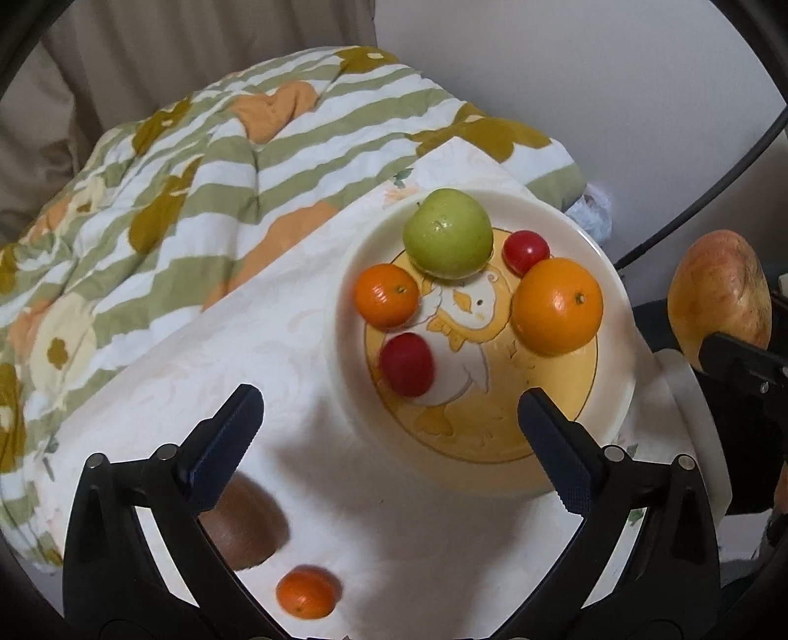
With the gripper camera fixed, should the small red fruit at pixel (526, 252) be shifted right or left to centre it horizontally? -> left
If the red plum were picked up and set down at the cream plate at pixel (611, 276), which way would it have moved across the image: left or right? -> right
is the red plum more than 0.5 inches across
Reply YES or NO. -> YES
with the green apple as reference, is the brown kiwi-like fruit at pixel (246, 527) up or down in the image -> down
For a robot that picked up the brown kiwi-like fruit at pixel (246, 527), which way would it carry it to reach the green apple, left or right in the frame? -> right
